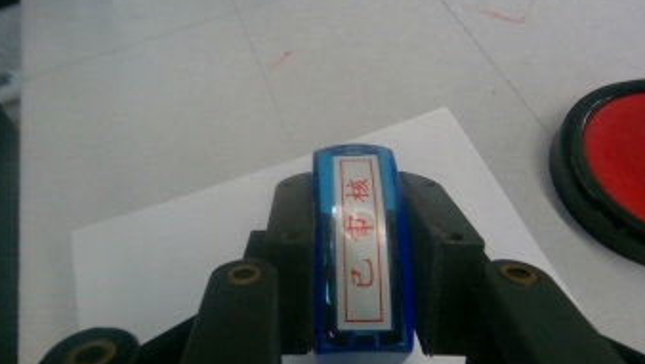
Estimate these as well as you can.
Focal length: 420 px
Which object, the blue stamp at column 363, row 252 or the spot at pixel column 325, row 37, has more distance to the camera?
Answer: spot at pixel column 325, row 37
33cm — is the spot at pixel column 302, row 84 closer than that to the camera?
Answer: Yes.
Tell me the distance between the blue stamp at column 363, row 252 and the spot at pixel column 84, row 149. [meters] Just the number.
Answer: 0.140
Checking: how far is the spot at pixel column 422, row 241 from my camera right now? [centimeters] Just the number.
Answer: 8.0
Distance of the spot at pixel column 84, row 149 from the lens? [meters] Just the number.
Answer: 0.170
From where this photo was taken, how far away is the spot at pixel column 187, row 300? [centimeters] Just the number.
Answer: 13.6
